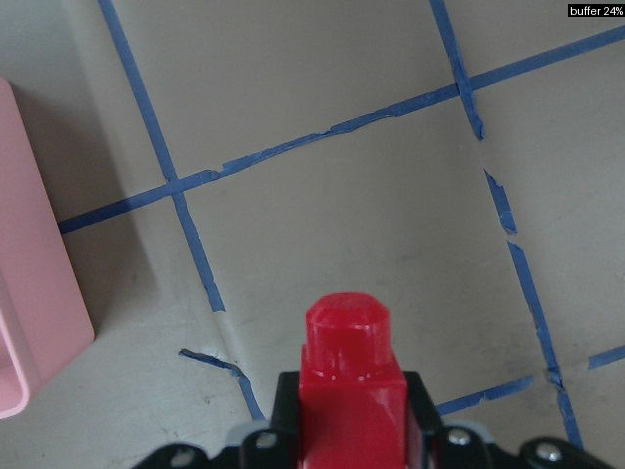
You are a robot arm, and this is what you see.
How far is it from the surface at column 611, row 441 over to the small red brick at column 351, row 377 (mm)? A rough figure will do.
355 mm

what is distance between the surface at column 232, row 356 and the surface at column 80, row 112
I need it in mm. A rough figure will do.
227 mm

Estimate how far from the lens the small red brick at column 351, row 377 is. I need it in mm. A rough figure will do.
132 mm

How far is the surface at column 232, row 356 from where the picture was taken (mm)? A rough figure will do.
370 mm

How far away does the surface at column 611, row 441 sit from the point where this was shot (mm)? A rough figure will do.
367 mm

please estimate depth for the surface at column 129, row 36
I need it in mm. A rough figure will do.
347 mm

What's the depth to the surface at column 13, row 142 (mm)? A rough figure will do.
333 mm

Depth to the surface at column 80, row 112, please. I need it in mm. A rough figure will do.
353 mm

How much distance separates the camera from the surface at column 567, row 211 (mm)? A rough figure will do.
349 mm

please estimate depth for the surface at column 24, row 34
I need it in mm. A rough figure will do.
349 mm

